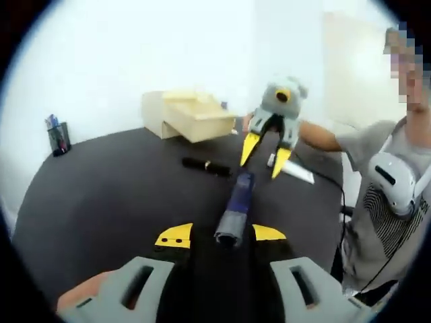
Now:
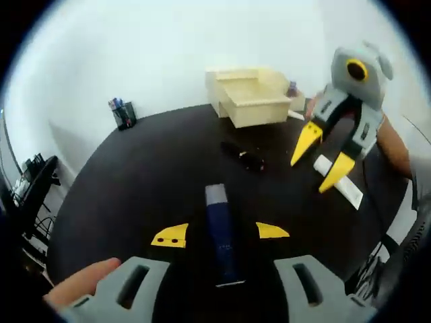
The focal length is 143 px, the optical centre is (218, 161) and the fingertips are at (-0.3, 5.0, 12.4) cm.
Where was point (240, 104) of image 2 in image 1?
[198, 118]
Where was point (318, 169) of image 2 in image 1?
[271, 164]
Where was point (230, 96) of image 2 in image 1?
[184, 112]
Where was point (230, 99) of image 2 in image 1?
[186, 115]
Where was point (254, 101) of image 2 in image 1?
[210, 116]
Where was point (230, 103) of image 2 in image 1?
[186, 120]
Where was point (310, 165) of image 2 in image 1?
[262, 164]
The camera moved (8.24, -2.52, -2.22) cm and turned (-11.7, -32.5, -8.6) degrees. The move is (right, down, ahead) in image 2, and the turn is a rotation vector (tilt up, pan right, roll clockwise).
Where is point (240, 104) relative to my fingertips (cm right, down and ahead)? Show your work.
In image 1: (198, 118)
Lens distortion: small
With the camera's turn undone = (198, 118) rotated by (11.7, 32.5, 8.6) degrees = (297, 80)
Parallax in x = 297 - 240 = 57 px
Pixels from centre = 297 - 218 = 79 px
Depth = (focal length * move right - pixels from centre * move ahead) / parallax = (143 * 8.24 - 79 * (-2.22)) / 57 = (1178.32 - (-175.38)) / 57 = 1353.7 / 57 = 23.7 cm
Right of the camera: about 4.0 cm
Down from the camera: about -10.1 cm
From the fingertips = (right, down, depth) - fingertips = (4.0, -10.1, 23.7) - (-0.3, 5.0, 12.4) = (4.3, -15.1, 11.3) cm
Between the fingers? no
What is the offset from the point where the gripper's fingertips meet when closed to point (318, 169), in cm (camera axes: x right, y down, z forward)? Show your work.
In image 1: (271, 164)
Lens distortion: too large to triangulate
Estimated depth: about 19.5 cm
Right of the camera: about 16.9 cm
Down from the camera: about 1.4 cm
From the fingertips = (right, down, depth) - fingertips = (16.9, 1.4, 19.5) - (-0.3, 5.0, 12.4) = (17.2, -3.6, 7.1) cm
Between the fingers? no
